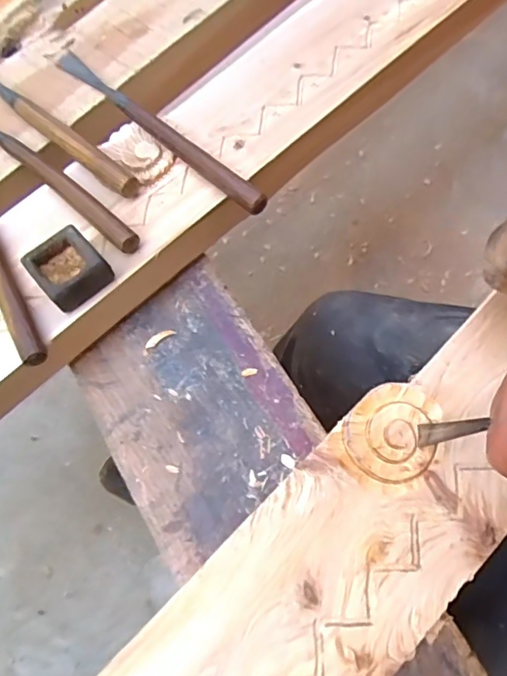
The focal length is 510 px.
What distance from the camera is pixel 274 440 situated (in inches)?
15.40

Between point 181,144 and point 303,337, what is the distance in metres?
0.21

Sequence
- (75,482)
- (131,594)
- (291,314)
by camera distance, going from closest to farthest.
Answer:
1. (131,594)
2. (75,482)
3. (291,314)

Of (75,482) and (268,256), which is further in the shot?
(268,256)

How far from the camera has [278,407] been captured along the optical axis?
401mm

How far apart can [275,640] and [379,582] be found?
69 mm

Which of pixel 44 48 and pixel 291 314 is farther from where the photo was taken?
pixel 291 314

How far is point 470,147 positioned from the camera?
1142 mm

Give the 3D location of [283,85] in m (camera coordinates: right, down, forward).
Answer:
(0.026, -0.223, 0.451)

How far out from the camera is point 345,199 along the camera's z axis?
111.2cm

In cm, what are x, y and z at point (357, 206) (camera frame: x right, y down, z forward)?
(22.4, -28.4, 110.3)

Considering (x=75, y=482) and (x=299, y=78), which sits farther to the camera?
(x=75, y=482)

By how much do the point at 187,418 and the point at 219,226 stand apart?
0.16m

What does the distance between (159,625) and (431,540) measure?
17.0cm

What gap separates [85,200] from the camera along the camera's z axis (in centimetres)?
40.5

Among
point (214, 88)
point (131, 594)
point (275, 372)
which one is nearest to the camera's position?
point (275, 372)

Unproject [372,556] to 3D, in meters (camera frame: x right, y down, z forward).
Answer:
(0.072, 0.133, 0.310)

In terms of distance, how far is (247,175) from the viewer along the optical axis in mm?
418

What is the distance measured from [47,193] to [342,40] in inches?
11.68

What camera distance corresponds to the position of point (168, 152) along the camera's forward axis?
1.411 ft

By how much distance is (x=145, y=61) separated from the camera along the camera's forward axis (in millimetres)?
474

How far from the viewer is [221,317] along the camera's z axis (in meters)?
0.43

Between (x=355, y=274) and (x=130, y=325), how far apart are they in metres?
0.70
